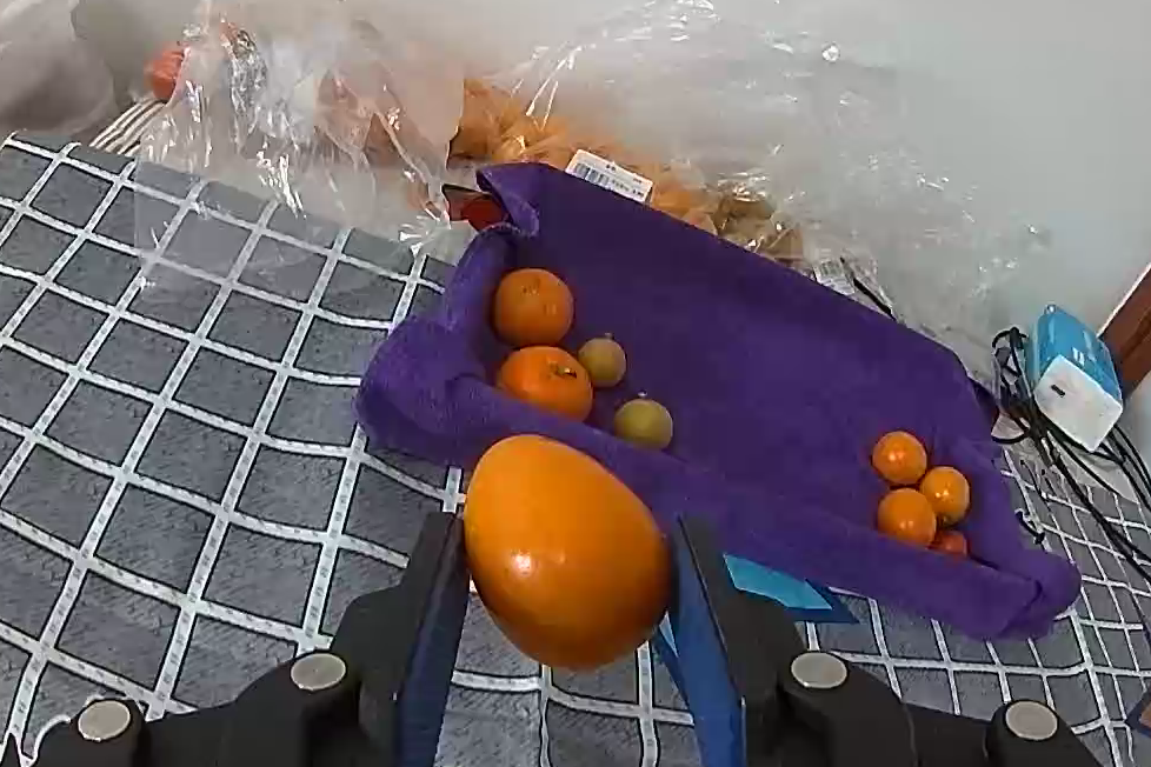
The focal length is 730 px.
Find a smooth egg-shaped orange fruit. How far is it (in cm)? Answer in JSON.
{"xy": [566, 560], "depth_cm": 10.3}
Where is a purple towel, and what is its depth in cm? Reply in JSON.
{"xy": [776, 374], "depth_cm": 41.8}
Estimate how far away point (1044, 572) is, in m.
0.317
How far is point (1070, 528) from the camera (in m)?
0.429
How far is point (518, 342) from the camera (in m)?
0.346
